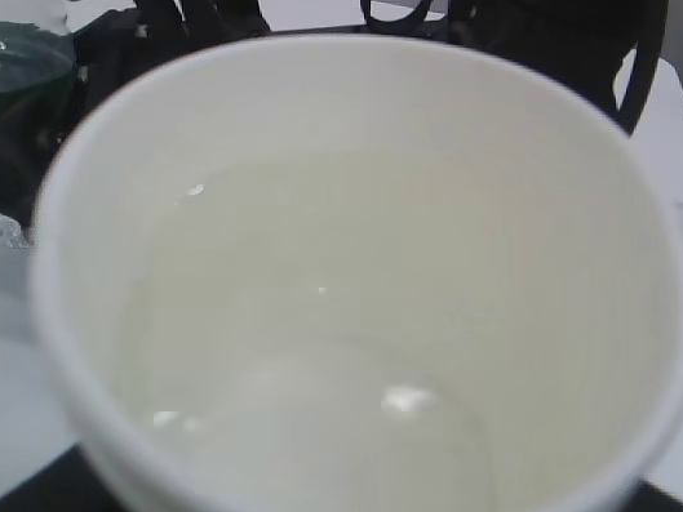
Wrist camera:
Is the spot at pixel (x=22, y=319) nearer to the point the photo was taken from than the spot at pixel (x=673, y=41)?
yes

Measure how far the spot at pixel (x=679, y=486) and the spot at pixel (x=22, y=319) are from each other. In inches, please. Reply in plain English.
It's about 10.1 inches.

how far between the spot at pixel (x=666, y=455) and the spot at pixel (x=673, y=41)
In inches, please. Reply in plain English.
I get 55.2 inches.

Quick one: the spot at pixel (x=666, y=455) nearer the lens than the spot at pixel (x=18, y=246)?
yes

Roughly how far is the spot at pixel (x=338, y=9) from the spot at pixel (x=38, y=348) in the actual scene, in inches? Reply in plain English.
Approximately 15.5 inches.

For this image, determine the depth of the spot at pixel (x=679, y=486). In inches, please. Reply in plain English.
Around 9.2 inches.

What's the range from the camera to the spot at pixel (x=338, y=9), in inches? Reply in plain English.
Roughly 21.0 inches from the viewpoint.

